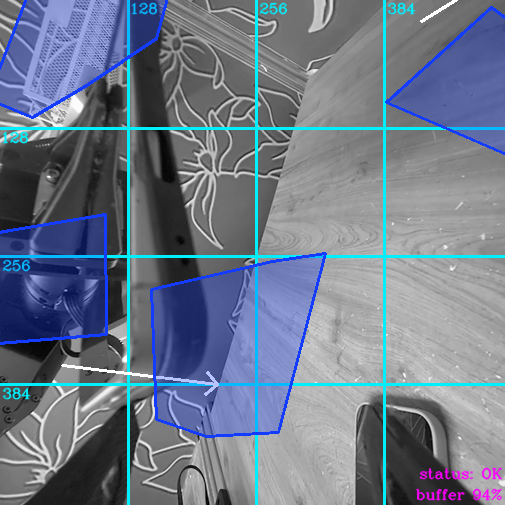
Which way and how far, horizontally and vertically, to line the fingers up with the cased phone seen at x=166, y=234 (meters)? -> Left: 0.019 meters; up: 0.060 meters
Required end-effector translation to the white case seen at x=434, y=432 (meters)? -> Right: 0.119 meters; down: 0.093 meters; forward: 0.055 meters
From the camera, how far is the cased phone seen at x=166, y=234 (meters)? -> Around 0.068 meters
